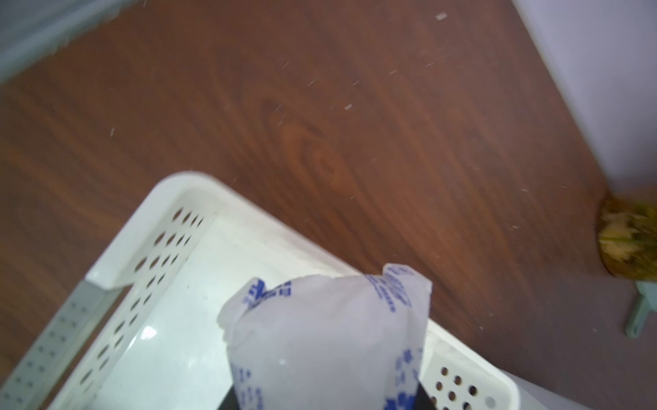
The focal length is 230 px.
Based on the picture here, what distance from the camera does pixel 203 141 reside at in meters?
0.193

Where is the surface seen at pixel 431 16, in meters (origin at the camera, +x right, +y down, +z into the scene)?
(0.123, -0.233, 0.277)

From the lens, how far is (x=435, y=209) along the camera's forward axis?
272 millimetres

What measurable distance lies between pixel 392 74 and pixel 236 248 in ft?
0.786

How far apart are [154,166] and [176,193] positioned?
0.289 ft

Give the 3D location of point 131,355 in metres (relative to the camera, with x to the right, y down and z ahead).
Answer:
(-0.147, 0.092, 0.171)

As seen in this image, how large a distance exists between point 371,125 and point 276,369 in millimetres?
238

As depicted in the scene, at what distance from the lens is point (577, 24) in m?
0.329

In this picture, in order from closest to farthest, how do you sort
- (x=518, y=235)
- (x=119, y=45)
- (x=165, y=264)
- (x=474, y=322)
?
(x=165, y=264) → (x=119, y=45) → (x=474, y=322) → (x=518, y=235)

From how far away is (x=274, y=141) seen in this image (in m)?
0.212

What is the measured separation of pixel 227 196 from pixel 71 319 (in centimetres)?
8.4

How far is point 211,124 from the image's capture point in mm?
195

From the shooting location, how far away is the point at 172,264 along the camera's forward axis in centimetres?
16.6

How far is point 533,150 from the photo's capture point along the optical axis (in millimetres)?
338

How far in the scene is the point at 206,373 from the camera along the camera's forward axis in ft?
0.613

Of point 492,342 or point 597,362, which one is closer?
point 492,342

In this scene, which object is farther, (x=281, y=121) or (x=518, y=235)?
(x=518, y=235)
